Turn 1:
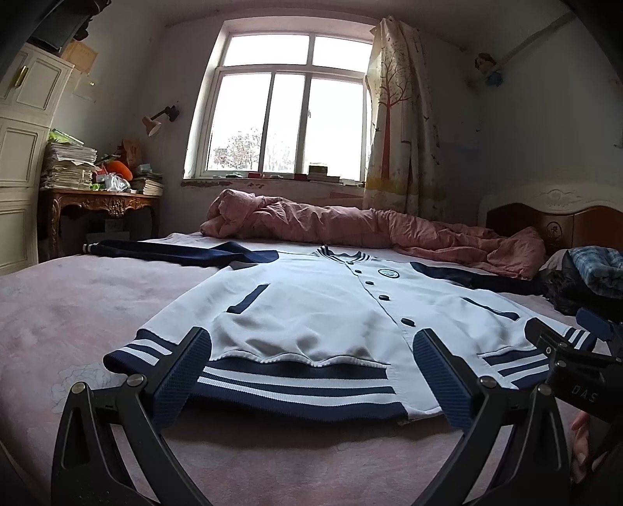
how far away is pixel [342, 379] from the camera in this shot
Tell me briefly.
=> About 15.1 centimetres from the camera.
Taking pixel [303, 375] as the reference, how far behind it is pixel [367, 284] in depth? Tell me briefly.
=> About 33.2 centimetres further away.
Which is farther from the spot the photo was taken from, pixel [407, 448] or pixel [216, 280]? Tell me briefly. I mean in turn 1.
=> Pixel [216, 280] is the farther one.
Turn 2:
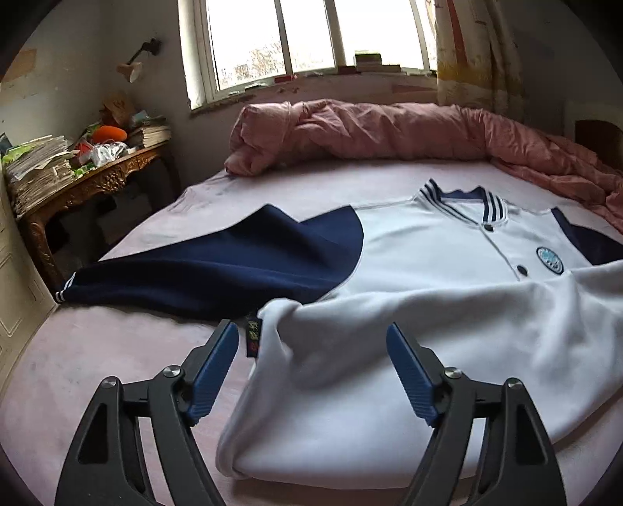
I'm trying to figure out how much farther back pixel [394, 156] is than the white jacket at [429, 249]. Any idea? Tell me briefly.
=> Roughly 41.4 centimetres farther from the camera.
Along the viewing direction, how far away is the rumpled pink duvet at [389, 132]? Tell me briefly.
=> Estimated at 66.1 centimetres.
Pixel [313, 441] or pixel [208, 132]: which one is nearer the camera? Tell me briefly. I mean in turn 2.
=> Pixel [313, 441].
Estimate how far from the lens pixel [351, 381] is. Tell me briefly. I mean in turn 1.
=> Roughly 14.9 centimetres from the viewpoint.
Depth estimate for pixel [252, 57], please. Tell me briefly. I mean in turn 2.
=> Approximately 93.7 centimetres.
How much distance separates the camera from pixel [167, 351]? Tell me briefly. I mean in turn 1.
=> About 13.8 centimetres from the camera.
